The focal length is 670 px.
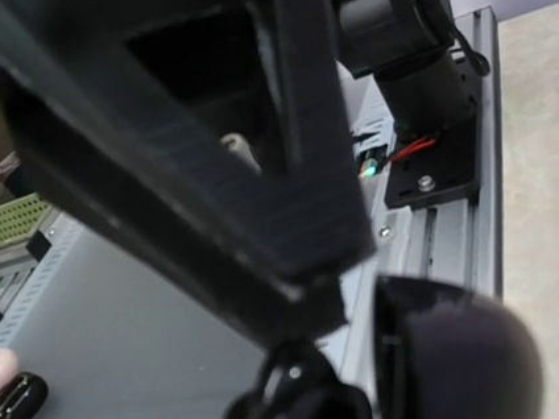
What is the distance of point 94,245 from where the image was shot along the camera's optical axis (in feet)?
2.283

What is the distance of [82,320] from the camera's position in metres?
0.582

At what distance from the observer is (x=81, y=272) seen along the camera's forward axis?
2.170 feet

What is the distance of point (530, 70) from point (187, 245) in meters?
0.493

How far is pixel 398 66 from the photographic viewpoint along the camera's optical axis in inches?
19.12

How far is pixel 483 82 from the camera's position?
55.6 centimetres

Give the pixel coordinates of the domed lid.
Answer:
[460,391]

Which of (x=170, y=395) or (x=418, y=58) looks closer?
(x=170, y=395)

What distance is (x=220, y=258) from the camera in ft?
0.377

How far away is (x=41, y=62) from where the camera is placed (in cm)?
10.0

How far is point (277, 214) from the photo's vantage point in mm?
92

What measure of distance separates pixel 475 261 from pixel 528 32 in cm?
29.4

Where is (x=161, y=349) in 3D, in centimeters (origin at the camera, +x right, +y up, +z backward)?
(-8.7, -10.4, -48.9)

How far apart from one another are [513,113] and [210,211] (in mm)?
455

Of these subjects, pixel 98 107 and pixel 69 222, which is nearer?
pixel 98 107

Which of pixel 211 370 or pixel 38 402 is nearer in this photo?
pixel 211 370

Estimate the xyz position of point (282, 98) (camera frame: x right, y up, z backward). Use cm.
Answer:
(0.0, 1.7, -10.2)

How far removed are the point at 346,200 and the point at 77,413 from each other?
441 mm
